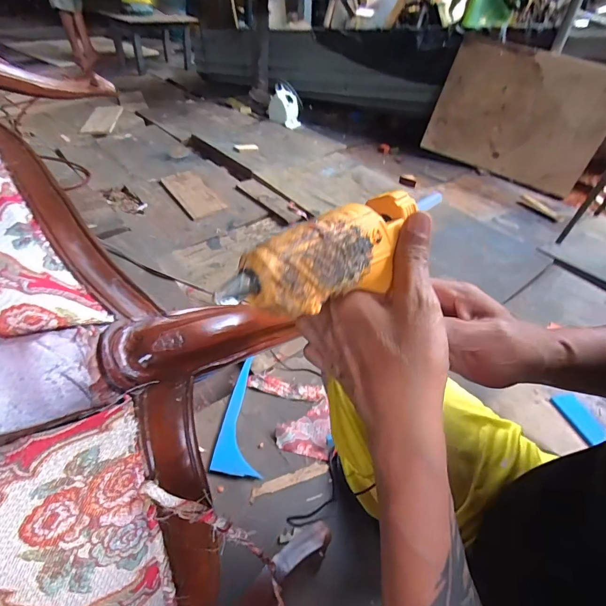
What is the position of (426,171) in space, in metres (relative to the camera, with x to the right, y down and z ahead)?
(0.647, -0.686, 1.966)

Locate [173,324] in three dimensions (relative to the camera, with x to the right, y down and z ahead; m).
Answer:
(-0.104, 0.018, 0.303)

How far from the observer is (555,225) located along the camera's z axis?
1692 mm

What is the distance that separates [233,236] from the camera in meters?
1.487

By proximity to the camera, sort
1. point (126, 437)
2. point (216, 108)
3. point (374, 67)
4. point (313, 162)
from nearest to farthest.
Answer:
point (126, 437) < point (313, 162) < point (374, 67) < point (216, 108)

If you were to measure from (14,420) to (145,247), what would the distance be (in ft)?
4.219

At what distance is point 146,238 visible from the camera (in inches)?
57.06

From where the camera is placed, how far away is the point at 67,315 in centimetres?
26.1

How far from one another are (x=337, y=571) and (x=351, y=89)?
2610mm

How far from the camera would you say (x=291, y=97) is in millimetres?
2373

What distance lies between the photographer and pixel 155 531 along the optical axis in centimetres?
26.5

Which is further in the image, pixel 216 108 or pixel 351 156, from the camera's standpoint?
pixel 216 108

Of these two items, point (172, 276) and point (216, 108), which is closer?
point (172, 276)

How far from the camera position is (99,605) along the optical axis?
0.818 ft

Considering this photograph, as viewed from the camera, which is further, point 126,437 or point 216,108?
point 216,108

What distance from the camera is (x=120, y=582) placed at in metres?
0.255

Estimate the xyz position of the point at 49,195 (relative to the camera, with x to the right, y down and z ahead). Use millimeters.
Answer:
(-245, -103, 362)

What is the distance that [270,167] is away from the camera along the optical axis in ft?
6.297

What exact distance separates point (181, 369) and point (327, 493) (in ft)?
1.966

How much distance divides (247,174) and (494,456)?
170.5cm

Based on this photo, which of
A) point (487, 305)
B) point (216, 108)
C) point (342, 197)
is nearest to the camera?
point (487, 305)

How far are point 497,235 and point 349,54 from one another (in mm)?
1465

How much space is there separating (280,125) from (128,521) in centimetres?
245.7
